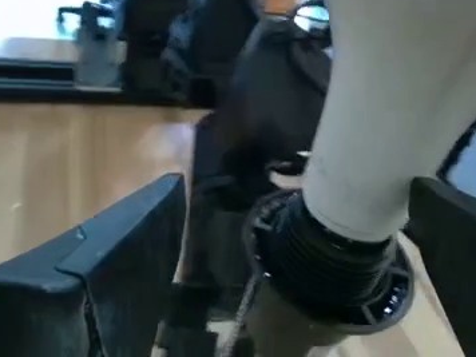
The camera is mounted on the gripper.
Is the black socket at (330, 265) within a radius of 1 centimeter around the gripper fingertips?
No.
